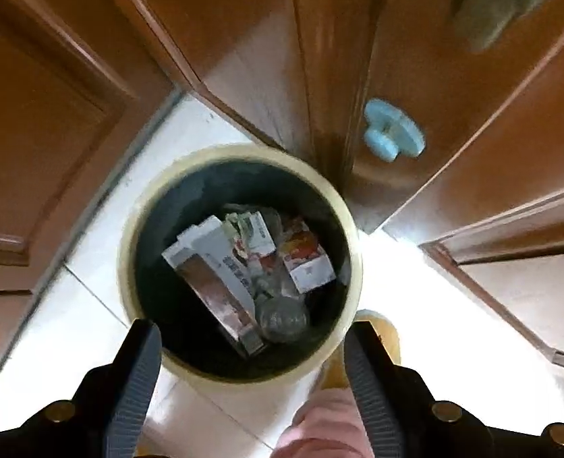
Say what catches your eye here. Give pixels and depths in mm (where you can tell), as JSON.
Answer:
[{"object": "bin", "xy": [125, 266], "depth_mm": 381}, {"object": "clear bottle", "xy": [283, 318]}, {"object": "cartons", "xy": [213, 270], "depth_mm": 460}]

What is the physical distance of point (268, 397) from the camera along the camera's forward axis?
570 mm

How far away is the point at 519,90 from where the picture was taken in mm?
124

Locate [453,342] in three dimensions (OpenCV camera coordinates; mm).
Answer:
(251, 164, 552)

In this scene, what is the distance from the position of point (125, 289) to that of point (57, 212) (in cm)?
26.6

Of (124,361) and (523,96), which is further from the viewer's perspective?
(523,96)

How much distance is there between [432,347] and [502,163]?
434mm

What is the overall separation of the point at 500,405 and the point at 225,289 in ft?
1.500

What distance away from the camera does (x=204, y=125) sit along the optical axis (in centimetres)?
62.5

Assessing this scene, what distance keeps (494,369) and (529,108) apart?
1.753ft

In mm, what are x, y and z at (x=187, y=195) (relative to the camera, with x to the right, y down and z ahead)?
(-103, -37, 449)

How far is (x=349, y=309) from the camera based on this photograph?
37.8 centimetres

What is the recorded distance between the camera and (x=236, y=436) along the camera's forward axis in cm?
57.0

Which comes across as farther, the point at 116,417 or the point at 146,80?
the point at 146,80

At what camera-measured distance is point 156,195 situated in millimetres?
394

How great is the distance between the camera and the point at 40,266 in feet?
1.942

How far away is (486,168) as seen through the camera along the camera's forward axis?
0.200 metres

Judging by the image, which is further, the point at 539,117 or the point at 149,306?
the point at 149,306
